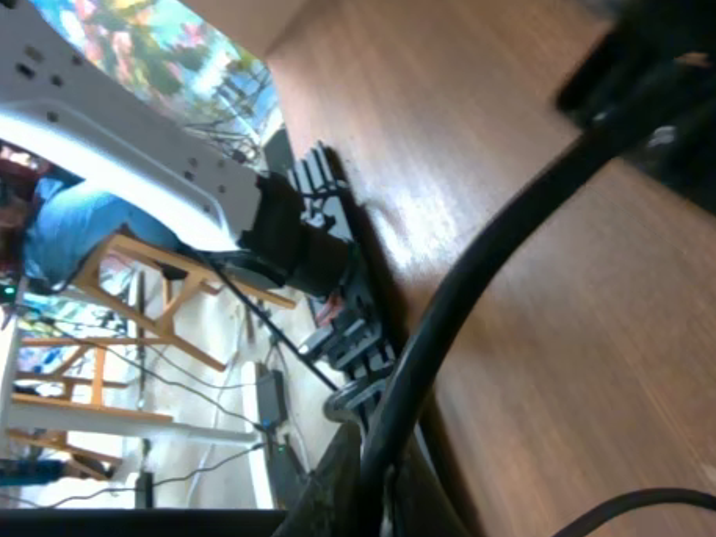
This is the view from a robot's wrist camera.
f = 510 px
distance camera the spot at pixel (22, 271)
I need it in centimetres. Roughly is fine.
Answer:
163 centimetres from the camera.
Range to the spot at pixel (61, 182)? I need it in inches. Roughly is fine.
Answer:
I'd say 66 inches.
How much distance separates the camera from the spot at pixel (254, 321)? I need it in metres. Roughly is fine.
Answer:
Roughly 2.28 metres from the viewpoint.
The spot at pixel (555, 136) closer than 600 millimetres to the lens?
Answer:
yes
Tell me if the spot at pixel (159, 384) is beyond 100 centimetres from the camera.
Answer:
yes
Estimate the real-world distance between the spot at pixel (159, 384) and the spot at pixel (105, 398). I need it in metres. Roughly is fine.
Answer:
~0.45 metres
